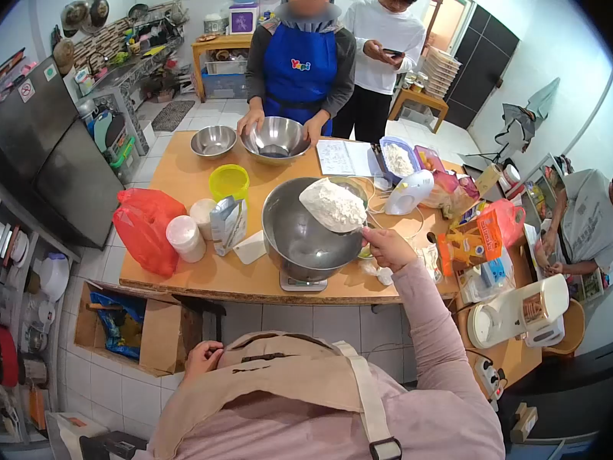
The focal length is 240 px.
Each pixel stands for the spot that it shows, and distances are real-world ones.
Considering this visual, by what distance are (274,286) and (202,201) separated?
32.4cm

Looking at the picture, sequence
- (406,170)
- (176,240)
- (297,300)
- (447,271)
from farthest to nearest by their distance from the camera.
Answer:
(406,170)
(447,271)
(297,300)
(176,240)

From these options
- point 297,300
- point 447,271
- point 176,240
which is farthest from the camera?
point 447,271

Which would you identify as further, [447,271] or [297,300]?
[447,271]

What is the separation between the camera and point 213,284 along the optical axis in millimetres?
632

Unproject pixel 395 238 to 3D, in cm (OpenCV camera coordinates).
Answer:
(17.1, 1.5, 43.1)

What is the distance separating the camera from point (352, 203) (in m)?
0.443

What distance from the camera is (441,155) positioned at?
250.2cm

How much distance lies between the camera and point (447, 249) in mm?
762

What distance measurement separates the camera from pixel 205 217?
1.981ft

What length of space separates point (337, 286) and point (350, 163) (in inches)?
20.48

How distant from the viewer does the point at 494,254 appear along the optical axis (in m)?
0.601

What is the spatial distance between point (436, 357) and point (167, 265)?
2.306 ft

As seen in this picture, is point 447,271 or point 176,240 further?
point 447,271

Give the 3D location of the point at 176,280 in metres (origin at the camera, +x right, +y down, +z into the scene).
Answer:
(-0.388, 0.148, 0.618)

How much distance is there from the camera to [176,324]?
56.6 centimetres

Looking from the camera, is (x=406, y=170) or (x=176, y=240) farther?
(x=406, y=170)

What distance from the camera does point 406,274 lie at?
15.74 inches

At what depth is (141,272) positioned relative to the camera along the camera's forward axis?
1.988 feet

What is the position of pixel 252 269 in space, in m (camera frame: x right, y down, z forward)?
(-0.157, 0.116, 0.672)

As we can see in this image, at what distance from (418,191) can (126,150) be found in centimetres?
199.0

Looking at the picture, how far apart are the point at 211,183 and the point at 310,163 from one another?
1.388 ft

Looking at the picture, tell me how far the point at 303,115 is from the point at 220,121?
5.225ft
